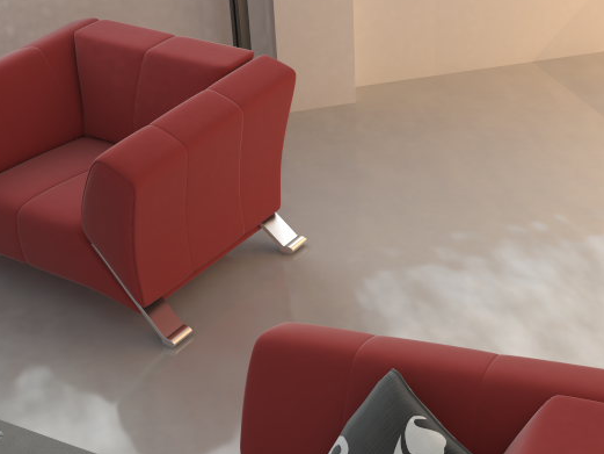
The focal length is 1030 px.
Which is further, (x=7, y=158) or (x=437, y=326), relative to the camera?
(x=7, y=158)

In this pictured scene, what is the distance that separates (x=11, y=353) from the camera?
11.9ft

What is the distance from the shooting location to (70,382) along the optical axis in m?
3.46

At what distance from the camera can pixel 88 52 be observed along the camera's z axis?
4.19 meters

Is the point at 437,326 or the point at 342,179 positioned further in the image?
the point at 342,179

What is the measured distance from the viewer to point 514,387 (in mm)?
2200

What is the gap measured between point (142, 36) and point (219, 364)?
143 centimetres

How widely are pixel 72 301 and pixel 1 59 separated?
38.9 inches

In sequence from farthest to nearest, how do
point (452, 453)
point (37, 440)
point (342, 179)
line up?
point (342, 179), point (37, 440), point (452, 453)

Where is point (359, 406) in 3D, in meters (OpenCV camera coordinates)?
(0.13, 0.40, 2.26)

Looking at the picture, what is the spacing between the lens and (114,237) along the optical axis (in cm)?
345

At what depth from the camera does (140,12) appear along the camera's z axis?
199 inches

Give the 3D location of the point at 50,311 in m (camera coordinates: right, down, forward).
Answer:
(-0.91, 0.31, 3.83)

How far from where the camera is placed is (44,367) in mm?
3537

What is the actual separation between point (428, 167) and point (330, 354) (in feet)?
7.98

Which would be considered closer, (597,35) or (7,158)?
(7,158)

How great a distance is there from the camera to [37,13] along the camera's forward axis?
4936 millimetres

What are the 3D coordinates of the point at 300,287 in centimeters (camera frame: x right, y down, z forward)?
(0, 23, 388)

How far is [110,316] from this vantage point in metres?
3.78

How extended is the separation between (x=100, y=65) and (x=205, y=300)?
1.05 meters

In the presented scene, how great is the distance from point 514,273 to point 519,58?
220 centimetres

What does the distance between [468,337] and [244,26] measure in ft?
7.12

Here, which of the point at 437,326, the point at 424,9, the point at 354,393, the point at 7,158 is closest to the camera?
the point at 354,393
